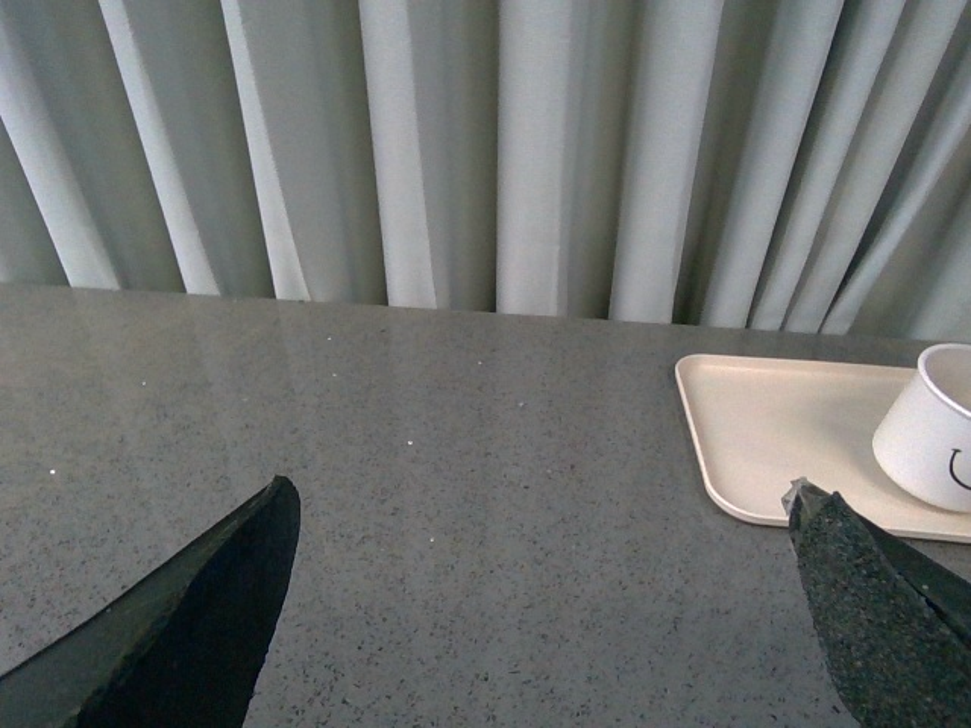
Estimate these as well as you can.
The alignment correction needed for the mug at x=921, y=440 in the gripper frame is 0.291 m right and 0.176 m down.
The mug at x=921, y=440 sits 0.425 m from the gripper's fingertips.
